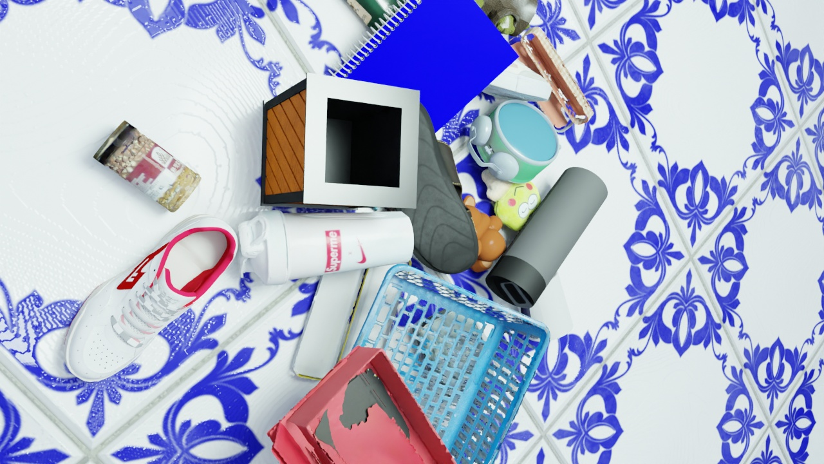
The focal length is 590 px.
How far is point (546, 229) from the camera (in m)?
0.891
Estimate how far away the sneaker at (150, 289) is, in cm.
67.4
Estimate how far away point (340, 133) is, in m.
0.671
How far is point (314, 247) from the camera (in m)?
0.719
